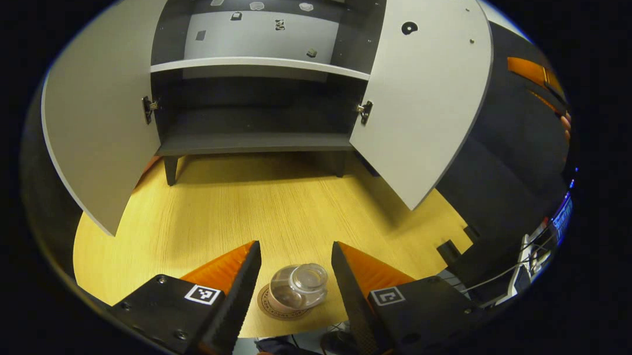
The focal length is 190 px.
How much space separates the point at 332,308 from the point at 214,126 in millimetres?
484

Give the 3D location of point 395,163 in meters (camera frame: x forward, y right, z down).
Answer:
(0.313, 0.142, -0.027)

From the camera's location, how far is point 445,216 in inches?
17.89

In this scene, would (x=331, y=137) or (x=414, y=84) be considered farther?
(x=331, y=137)

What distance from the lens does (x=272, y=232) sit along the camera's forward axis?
12.98 inches

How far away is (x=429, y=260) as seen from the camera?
32.7 cm

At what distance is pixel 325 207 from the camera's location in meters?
0.409

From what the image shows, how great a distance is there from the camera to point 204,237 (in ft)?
0.923

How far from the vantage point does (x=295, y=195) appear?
1.379 ft

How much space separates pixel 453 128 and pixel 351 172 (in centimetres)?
34.8

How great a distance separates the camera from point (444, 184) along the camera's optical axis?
554 mm

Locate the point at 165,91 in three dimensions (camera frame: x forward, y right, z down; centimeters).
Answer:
(26.8, -32.5, -21.2)

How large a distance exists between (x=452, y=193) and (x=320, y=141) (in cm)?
51.4

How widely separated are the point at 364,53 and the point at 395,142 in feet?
0.919

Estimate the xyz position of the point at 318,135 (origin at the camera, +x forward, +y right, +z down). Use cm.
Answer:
(42.5, 0.6, -11.1)

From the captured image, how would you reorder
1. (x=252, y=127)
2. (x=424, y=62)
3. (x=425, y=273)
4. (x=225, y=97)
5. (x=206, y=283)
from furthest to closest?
(x=225, y=97) > (x=252, y=127) > (x=425, y=273) > (x=424, y=62) > (x=206, y=283)

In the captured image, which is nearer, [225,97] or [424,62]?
[424,62]

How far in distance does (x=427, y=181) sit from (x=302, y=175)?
1.003ft

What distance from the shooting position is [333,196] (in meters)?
0.443

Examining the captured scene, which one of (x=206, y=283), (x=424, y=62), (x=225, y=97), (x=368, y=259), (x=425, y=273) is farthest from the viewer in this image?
(x=225, y=97)

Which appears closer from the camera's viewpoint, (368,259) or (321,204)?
(368,259)

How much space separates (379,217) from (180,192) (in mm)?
464

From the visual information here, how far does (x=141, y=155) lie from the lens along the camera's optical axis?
202 mm
